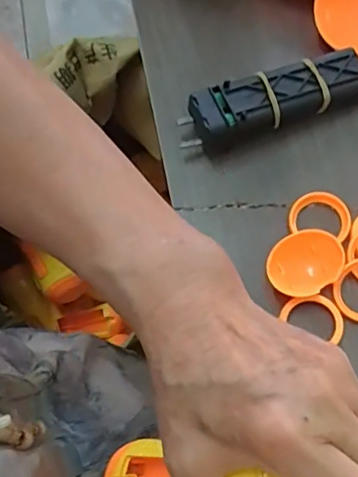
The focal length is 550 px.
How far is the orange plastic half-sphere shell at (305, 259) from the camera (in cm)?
30.7
